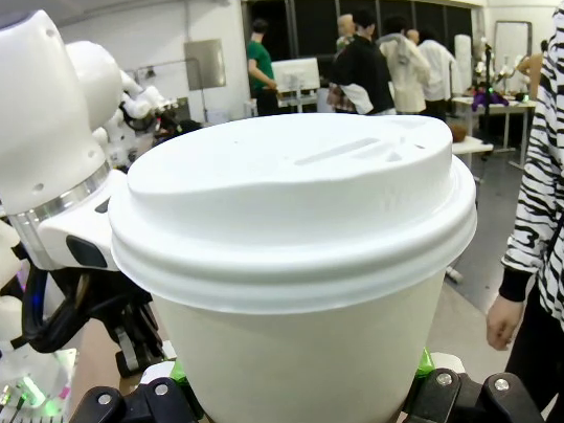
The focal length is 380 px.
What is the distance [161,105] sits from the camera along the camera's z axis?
2.164 m

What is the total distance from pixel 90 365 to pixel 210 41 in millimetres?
6084

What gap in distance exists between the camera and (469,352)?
1.629 metres

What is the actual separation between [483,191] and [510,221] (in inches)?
28.79

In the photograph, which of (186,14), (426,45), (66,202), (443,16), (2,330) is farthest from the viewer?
(443,16)

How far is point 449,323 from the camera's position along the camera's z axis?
6.081ft

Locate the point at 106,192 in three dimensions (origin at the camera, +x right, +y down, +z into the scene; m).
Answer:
(-0.120, -0.014, 0.240)

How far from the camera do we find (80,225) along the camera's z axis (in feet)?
0.699

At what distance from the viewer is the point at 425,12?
20.426 ft

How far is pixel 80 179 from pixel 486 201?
3676 millimetres

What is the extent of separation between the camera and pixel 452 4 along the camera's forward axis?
6231 mm

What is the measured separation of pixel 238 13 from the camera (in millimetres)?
5790

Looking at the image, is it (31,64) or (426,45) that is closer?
(31,64)

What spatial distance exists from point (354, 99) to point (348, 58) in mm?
343

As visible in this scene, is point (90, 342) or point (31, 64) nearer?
point (31, 64)

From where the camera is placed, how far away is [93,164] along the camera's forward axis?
0.239 m

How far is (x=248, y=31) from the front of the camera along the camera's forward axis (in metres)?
5.915

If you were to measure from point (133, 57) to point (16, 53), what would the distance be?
6257 mm

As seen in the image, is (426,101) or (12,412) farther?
(426,101)

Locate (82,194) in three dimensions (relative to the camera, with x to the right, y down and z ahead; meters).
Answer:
(-0.134, -0.013, 0.231)

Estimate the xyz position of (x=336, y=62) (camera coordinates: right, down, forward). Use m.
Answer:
(0.436, -1.203, 2.888)

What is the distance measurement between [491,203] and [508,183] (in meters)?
0.716

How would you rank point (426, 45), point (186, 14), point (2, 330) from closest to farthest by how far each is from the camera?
1. point (2, 330)
2. point (426, 45)
3. point (186, 14)
